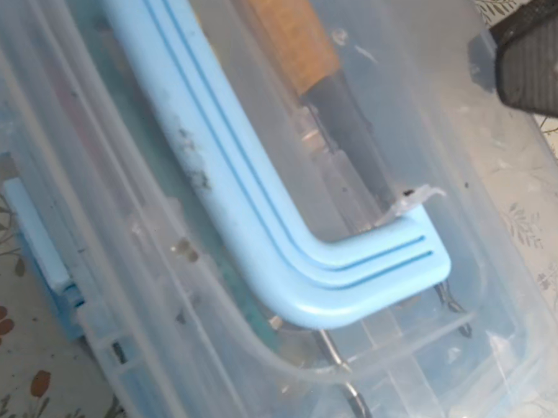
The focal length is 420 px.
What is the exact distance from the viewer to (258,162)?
0.312 feet

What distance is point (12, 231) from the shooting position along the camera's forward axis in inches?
7.78

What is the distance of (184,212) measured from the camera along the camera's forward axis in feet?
0.319

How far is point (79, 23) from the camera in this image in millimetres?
102

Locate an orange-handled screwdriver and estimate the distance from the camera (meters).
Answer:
(281, 10), 0.125 meters

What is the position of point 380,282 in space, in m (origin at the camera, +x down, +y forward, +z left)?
(0.016, 0.095, -0.024)

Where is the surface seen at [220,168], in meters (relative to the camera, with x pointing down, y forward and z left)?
(-0.008, 0.091, 0.011)

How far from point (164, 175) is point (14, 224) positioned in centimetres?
13.3

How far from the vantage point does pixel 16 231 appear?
19.8cm

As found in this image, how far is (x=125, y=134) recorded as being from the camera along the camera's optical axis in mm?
97

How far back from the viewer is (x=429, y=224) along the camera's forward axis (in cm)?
10.6

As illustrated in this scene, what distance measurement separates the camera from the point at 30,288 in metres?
0.193

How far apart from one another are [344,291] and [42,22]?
0.275ft

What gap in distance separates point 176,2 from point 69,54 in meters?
0.025

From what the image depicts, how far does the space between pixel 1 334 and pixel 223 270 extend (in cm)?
13.8
